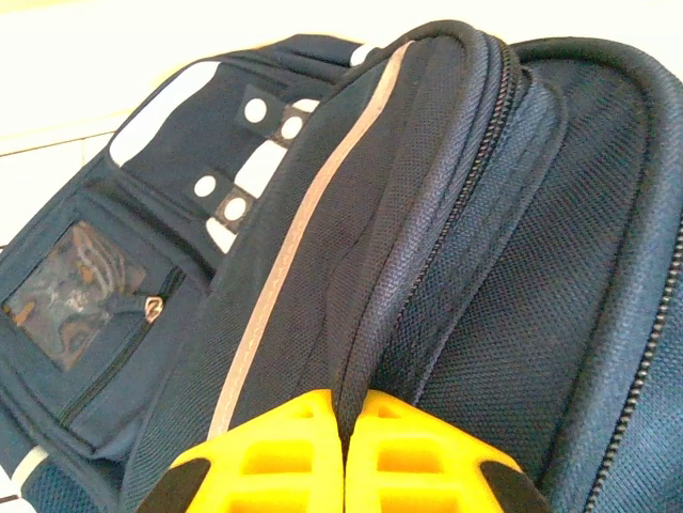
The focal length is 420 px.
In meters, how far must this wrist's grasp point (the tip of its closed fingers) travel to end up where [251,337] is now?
0.04

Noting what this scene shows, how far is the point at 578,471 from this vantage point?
0.07m

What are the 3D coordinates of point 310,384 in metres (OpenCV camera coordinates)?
(-0.007, 0.030, 0.102)

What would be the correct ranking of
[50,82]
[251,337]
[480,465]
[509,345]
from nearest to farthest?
[480,465] → [509,345] → [251,337] → [50,82]

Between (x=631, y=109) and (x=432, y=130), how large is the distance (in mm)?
44

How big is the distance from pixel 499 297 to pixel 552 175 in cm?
3.1

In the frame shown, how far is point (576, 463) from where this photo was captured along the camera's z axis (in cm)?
7.3

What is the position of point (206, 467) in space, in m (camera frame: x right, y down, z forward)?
(-0.020, 0.031, 0.062)

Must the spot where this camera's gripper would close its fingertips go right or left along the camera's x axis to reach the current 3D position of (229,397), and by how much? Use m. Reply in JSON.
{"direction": "left", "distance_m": 0.033}

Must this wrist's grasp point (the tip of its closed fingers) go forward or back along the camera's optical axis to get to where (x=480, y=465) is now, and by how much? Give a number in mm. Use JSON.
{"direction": "back", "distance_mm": 31}

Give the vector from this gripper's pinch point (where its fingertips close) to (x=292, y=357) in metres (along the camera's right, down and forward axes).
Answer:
(-0.013, -0.009, 0.015)

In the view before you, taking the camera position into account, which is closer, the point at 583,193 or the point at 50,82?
the point at 583,193

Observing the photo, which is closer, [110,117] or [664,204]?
[664,204]

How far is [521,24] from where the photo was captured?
430 millimetres

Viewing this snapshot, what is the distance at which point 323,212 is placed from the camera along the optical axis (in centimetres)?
11.5

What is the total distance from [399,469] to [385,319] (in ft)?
0.09

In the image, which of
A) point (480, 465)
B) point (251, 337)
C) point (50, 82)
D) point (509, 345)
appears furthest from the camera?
point (50, 82)

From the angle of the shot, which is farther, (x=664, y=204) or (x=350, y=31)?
(x=350, y=31)

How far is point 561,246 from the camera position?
88mm

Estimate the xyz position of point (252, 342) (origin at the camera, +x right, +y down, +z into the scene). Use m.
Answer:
(-0.025, 0.024, 0.120)

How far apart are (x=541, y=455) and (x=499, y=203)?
5.0 centimetres

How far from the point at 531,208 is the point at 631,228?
0.064 ft

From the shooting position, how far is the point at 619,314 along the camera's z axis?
7.6cm

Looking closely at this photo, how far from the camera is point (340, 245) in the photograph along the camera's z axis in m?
0.11

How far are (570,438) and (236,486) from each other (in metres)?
0.06

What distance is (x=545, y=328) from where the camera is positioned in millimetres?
83

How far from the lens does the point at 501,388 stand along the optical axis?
8.3 cm
